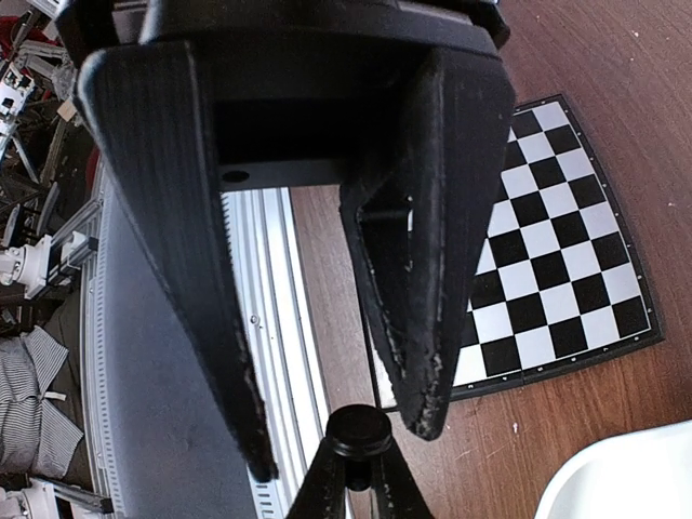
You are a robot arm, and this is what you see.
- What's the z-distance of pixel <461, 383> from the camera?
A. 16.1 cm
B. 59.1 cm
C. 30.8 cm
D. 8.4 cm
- C.
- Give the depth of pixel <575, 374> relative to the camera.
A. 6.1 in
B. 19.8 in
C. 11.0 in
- C.
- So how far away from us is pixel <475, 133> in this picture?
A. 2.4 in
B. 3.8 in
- A.
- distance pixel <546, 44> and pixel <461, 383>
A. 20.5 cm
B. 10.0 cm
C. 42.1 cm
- C.
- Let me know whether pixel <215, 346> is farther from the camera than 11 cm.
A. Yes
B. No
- B.
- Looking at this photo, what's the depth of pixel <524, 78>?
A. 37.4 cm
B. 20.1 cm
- A.
